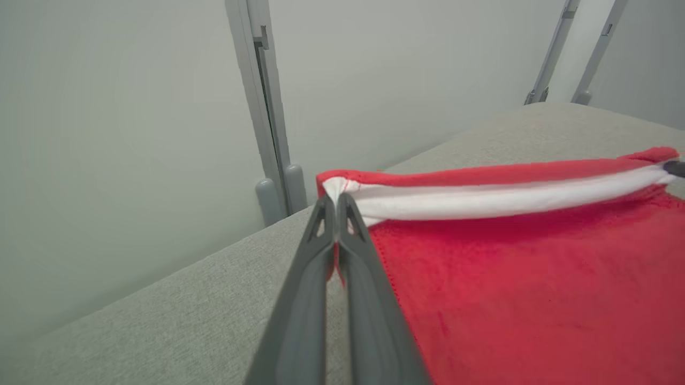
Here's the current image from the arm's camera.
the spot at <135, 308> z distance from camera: 20.0 centimeters
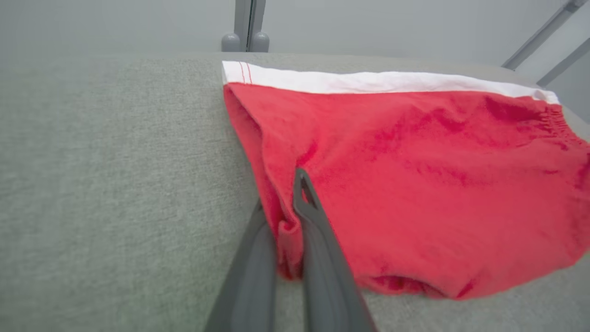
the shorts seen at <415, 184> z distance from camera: 15.4 centimeters
